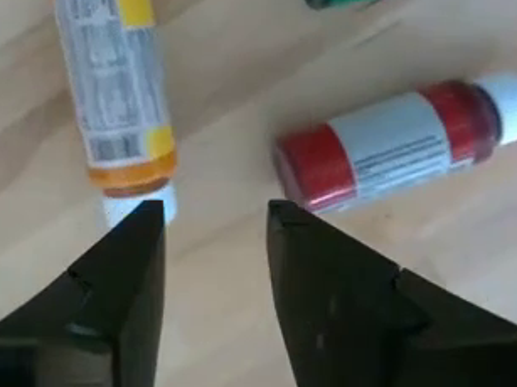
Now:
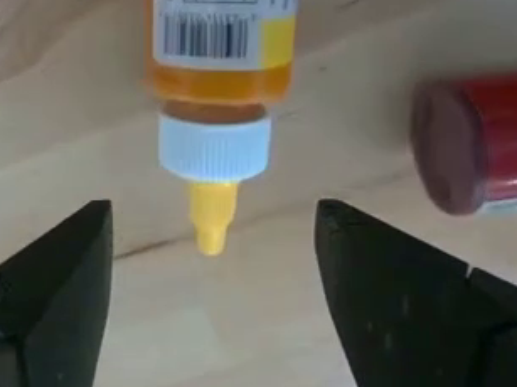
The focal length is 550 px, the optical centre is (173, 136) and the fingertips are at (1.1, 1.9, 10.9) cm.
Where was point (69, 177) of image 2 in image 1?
[56, 244]
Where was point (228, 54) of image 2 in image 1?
[129, 156]
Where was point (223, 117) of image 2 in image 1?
[140, 191]
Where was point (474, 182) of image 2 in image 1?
[303, 200]
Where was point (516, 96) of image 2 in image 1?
[316, 141]
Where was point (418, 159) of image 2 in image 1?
[283, 186]
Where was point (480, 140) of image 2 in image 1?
[298, 173]
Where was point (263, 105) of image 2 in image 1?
[165, 177]
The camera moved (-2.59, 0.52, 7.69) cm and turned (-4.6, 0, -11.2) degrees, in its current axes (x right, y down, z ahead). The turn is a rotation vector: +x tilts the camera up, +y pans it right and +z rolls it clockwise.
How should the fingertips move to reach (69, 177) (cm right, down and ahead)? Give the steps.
In image 1: (56, 244)
Lens distortion: small
Corrected for the turn = (56, 244) rotated by (4.6, 0, 11.2) degrees = (43, 175)
Disparity in x = 43 - 69 = -26 px
Pixels from centre = 43 - 173 = -130 px
Depth = (focal length · move right - pixels from centre · move ahead) / disparity = (550 · (-2.59) - (-130) · 7.69) / (-26) = (-1424.5 - (-999.7)) / (-26) = -424.8 / (-26) = 16.3 cm
Right of the camera = (x - centre x) · depth / focal length = (69 - 173) · 16.3 / 550 = -3.1 cm
Down from the camera = (y - centre y) · depth / focal length = (177 - 136) · 16.3 / 550 = 1.2 cm
From the fingertips = (right, down, depth) - fingertips = (-3.1, 1.2, 16.3) - (1.1, 1.9, 10.9) = (-4.2, -0.7, 5.4) cm
Would the fingertips close on that exact spot? no
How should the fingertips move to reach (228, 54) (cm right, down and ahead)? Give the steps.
In image 1: (129, 156)
Lens distortion: small
Corrected for the turn = (129, 156) rotated by (4.6, 0, 11.2) degrees = (130, 103)
Disparity in x = 130 - 228 = -98 px
Pixels from centre = 130 - 173 = -43 px
Depth = (focal length · move right - pixels from centre · move ahead) / disparity = (550 · (-2.59) - (-43) · 7.69) / (-98) = (-1424.5 - (-330.67)) / (-98) = -1093.83 / (-98) = 11.2 cm
Right of the camera = (x - centre x) · depth / focal length = (228 - 173) · 11.2 / 550 = 1.1 cm
Down from the camera = (y - centre y) · depth / focal length = (54 - 136) · 11.2 / 550 = -1.7 cm
From the fingertips = (right, down, depth) - fingertips = (1.1, -1.7, 11.2) - (1.1, 1.9, 10.9) = (0.0, -3.6, 0.3) cm
Would the fingertips close on that exact spot? no
